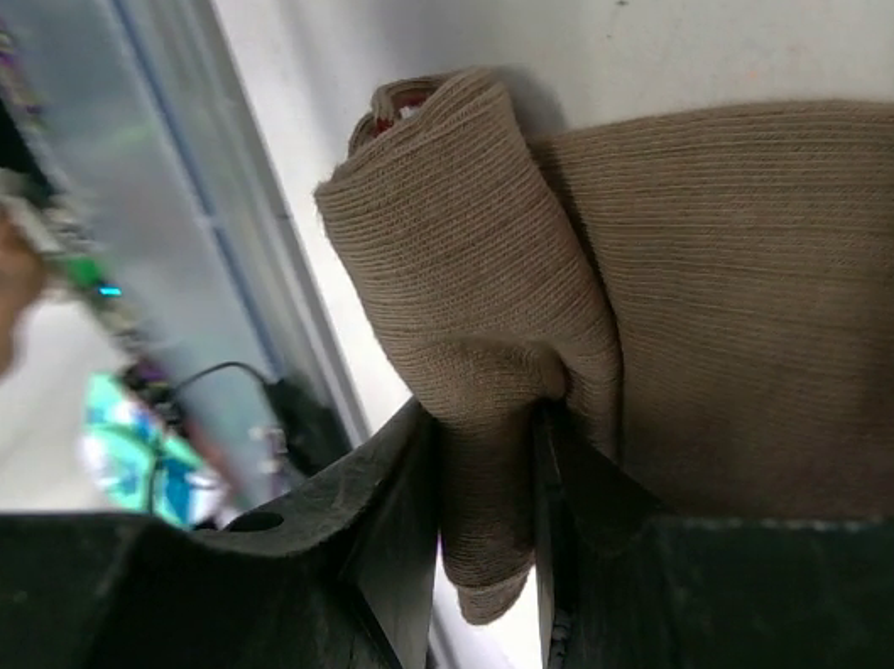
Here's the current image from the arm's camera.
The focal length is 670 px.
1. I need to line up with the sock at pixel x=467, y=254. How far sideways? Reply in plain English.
2 mm left to line up with the sock at pixel x=467, y=254.
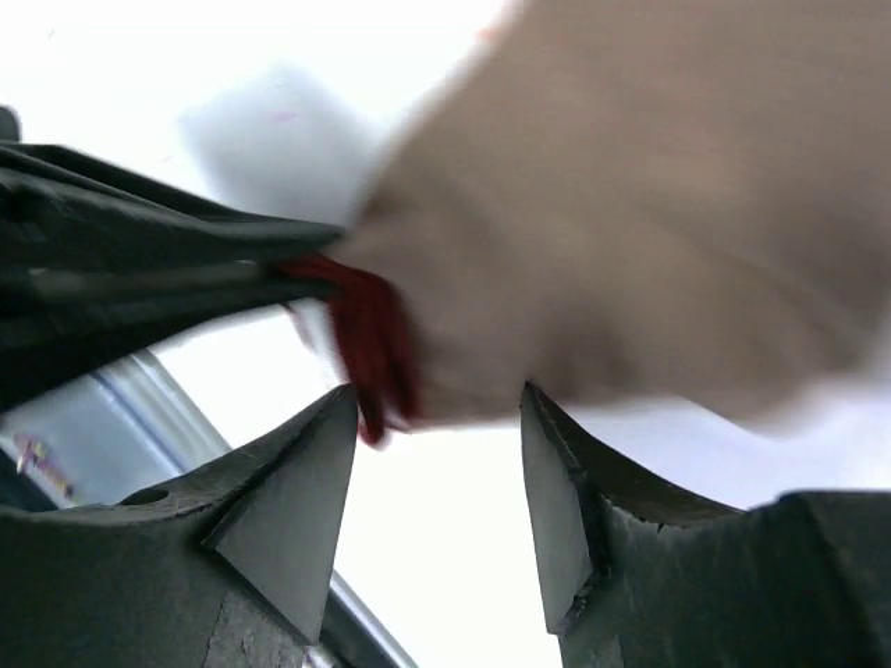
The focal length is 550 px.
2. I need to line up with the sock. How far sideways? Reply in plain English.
41 mm right to line up with the sock.
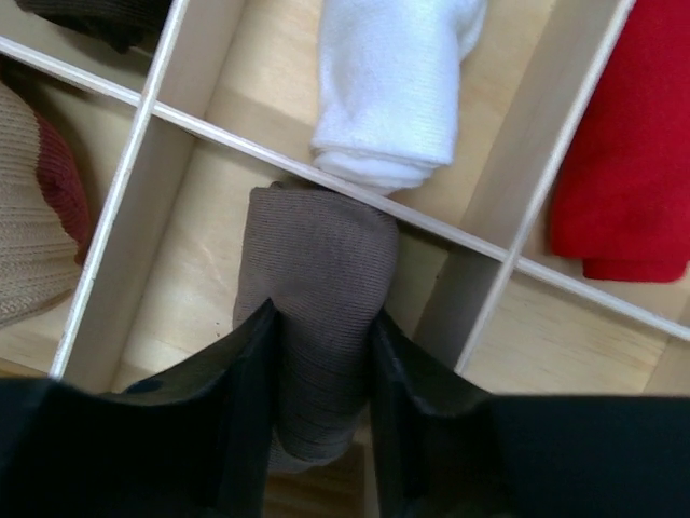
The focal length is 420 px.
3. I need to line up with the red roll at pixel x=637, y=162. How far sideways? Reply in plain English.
97 mm right to line up with the red roll at pixel x=637, y=162.
